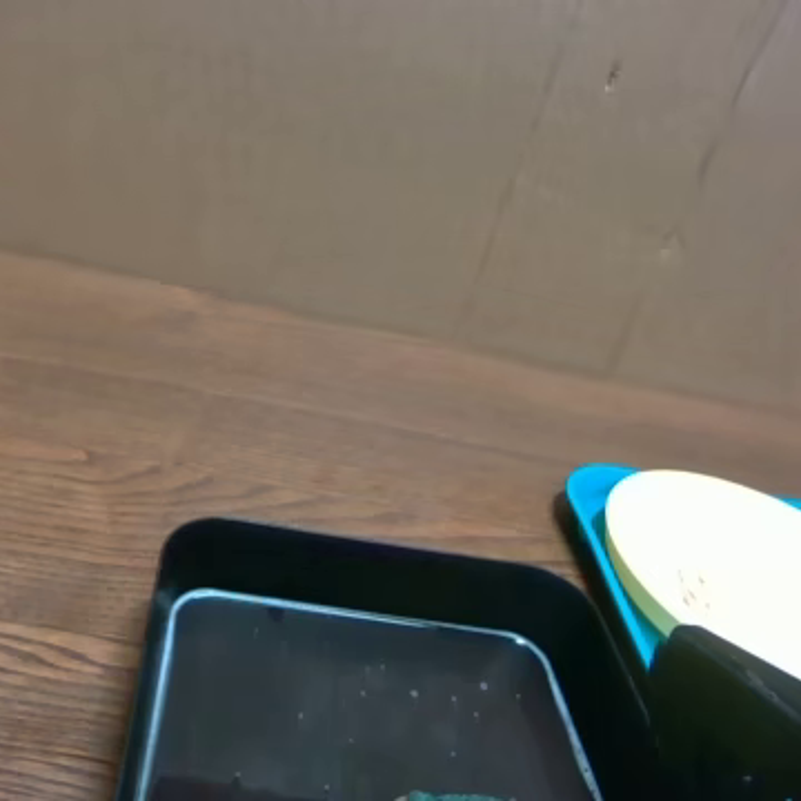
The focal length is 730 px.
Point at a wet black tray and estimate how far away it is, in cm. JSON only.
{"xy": [370, 670], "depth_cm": 30.3}
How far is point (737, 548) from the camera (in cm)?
43.6
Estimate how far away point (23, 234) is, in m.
0.588
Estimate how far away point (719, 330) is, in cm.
62.9
